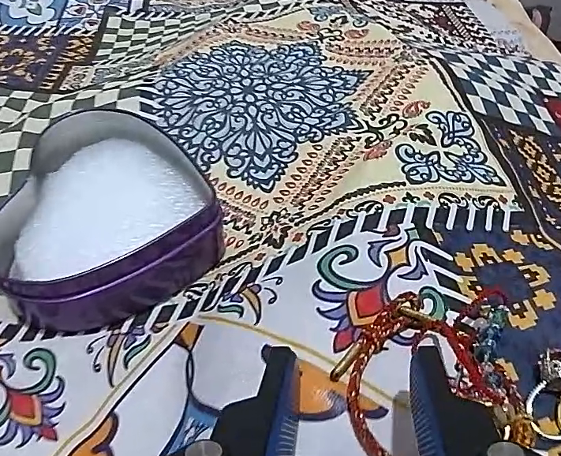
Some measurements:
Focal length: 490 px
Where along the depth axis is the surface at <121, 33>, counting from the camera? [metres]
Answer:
Somewhere near 0.410 metres.
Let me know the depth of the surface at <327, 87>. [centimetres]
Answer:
Approximately 27.5 centimetres.
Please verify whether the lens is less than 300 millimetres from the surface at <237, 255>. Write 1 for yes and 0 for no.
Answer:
1
